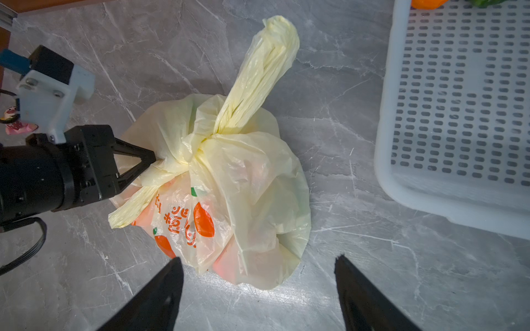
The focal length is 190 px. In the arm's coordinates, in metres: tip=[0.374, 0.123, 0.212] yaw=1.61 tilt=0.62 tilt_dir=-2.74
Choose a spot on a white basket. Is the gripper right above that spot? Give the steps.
White basket: at (453, 144)
Spot straight below the gripper: (282, 221)
Error right in the image: about 0.213 m
Error up in the image: about 0.085 m
Image right, in the arm's axes = (cos(yaw), sin(yaw)) = (cos(1.61), sin(1.61)) = (-0.039, 0.999)
Image up, in the arm's axes = (-sin(yaw), cos(yaw)) = (-0.999, -0.039)
Move = error right * image right + error up * image up = 0.213 * (-0.039, 0.999) + 0.085 * (-0.999, -0.039) = (-0.093, 0.209) m
New position = tip + move = (0.374, 0.123) + (-0.093, 0.209) = (0.281, 0.332) m
Length of the move = sqrt((-0.093)^2 + 0.209^2) = 0.229 m
Lined up (within 0.02 m)? 0.229 >= 0.02, so no
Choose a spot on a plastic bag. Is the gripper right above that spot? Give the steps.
Plastic bag: at (219, 200)
Spot straight below the gripper: (282, 221)
Error right in the image: about -0.064 m
Error up in the image: about 0.021 m
Image right, in the arm's axes = (cos(yaw), sin(yaw)) = (cos(1.61), sin(1.61)) = (-0.039, 0.999)
Image up, in the arm's axes = (-sin(yaw), cos(yaw)) = (-0.999, -0.039)
Move = error right * image right + error up * image up = -0.064 * (-0.039, 0.999) + 0.021 * (-0.999, -0.039) = (-0.018, -0.065) m
New position = tip + move = (0.374, 0.123) + (-0.018, -0.065) = (0.356, 0.058) m
Length of the move = sqrt((-0.018)^2 + (-0.065)^2) = 0.067 m
Lined up (within 0.02 m)? 0.067 >= 0.02, so no
